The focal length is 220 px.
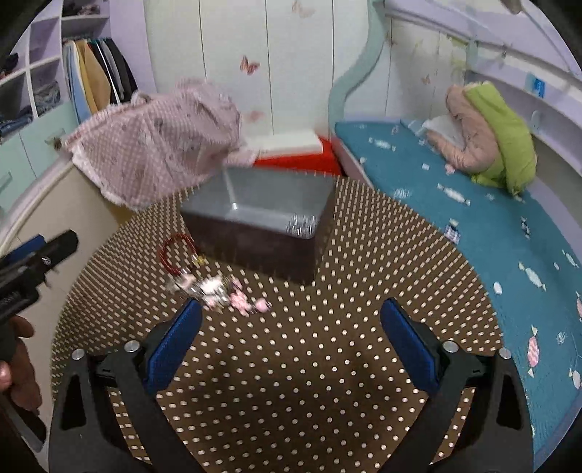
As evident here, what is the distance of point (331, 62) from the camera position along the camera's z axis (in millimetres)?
1063

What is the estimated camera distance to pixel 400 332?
0.083m

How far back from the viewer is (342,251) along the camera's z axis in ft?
0.799

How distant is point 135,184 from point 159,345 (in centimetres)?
90.6

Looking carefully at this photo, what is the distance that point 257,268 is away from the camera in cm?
22.7

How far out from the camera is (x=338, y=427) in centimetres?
12.0

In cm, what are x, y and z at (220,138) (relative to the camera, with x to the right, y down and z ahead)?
(-35.2, -49.0, 100.6)

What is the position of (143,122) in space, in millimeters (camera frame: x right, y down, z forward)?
(-505, -392, 573)

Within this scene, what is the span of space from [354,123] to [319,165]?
17.76 inches

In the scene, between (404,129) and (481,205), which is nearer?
(481,205)

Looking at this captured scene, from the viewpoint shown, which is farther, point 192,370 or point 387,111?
point 387,111

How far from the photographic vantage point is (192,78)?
99.9 cm

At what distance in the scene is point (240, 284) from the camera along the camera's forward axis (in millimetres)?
220

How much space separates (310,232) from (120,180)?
35.77 inches

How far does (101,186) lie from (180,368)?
0.947m

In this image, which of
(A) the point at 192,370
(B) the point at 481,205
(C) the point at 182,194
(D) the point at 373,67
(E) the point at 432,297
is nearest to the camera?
(A) the point at 192,370

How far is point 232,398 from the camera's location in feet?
0.463
